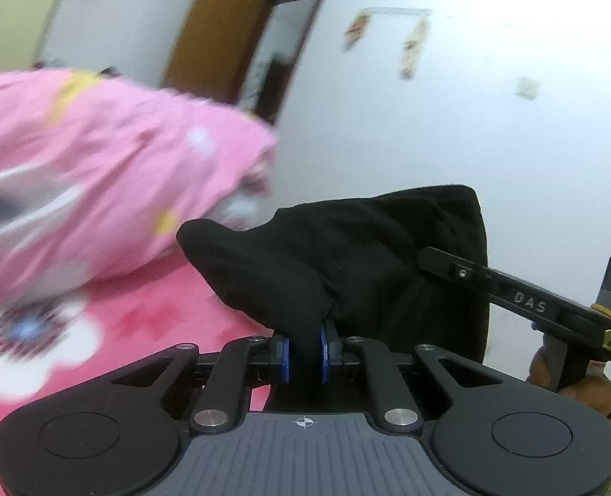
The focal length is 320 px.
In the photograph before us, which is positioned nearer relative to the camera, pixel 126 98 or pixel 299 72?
pixel 126 98

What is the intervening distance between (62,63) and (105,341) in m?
1.953

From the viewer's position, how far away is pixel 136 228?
41.6 centimetres

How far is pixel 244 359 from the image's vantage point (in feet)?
0.291

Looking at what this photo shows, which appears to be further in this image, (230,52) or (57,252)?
(230,52)

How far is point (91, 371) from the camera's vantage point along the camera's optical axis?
29.6 cm

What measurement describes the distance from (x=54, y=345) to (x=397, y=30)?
1642 millimetres

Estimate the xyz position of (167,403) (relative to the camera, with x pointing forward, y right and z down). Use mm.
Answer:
(64, -33, 37)

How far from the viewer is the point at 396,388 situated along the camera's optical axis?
0.068 meters

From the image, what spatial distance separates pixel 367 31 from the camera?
4.284 feet

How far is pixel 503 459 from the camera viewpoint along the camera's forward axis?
0.039 metres

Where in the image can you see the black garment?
(369, 267)

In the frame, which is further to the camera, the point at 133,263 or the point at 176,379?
the point at 133,263

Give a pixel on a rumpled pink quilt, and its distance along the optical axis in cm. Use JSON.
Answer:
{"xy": [90, 173], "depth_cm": 34.7}

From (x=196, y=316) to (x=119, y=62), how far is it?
1.988 m

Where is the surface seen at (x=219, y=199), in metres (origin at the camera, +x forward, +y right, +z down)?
(0.635, -0.178, -0.099)

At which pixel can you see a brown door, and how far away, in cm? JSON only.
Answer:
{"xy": [219, 40], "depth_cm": 177.0}

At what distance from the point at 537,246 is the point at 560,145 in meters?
0.375

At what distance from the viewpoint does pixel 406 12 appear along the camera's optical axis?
1.150m

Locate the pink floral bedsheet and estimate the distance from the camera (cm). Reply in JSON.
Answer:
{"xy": [142, 323], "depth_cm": 41.0}

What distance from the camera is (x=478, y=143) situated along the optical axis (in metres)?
1.030
